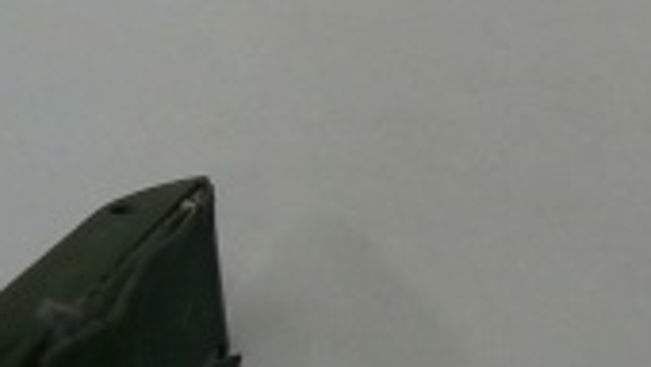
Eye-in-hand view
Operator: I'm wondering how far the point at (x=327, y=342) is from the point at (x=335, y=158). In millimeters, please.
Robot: It's about 27 millimeters.
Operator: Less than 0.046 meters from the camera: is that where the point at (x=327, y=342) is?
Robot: no
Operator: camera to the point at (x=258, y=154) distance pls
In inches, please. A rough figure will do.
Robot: Roughly 5 inches from the viewpoint.
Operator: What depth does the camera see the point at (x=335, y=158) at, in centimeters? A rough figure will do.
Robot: I'd say 12 centimeters.
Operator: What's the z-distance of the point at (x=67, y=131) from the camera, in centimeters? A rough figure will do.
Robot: The point at (x=67, y=131) sits about 13 centimeters away.
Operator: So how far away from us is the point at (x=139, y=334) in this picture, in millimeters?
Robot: Close to 76 millimeters.
